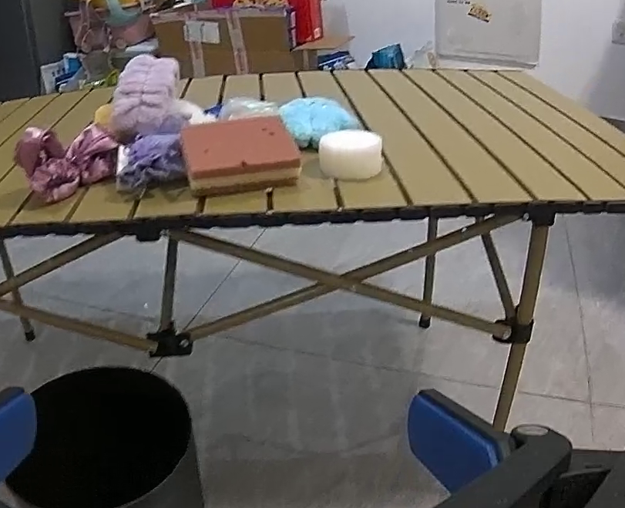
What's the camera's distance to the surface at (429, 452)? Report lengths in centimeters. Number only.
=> 12.1
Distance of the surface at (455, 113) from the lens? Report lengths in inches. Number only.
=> 27.5
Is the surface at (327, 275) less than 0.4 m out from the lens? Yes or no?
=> No
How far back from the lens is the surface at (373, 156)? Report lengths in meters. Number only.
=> 0.512
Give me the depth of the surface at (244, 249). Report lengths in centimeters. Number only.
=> 54.3
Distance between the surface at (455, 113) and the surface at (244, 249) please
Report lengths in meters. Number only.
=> 0.340
